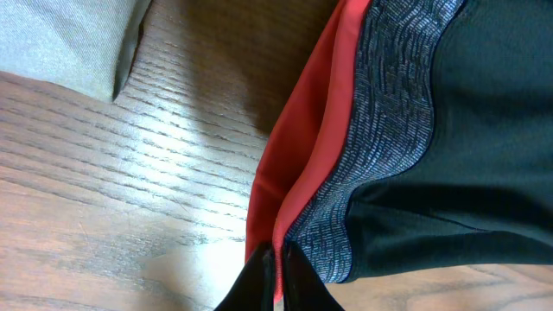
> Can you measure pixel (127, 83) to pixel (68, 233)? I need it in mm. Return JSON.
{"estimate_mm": 88}
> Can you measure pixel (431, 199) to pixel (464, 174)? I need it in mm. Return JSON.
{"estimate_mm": 25}
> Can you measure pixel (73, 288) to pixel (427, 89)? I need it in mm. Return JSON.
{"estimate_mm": 226}
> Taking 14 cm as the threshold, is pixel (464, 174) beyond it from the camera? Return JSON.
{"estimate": true}
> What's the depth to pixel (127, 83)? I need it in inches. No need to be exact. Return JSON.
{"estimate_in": 5}
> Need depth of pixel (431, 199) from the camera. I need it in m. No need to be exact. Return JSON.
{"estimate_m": 0.18}
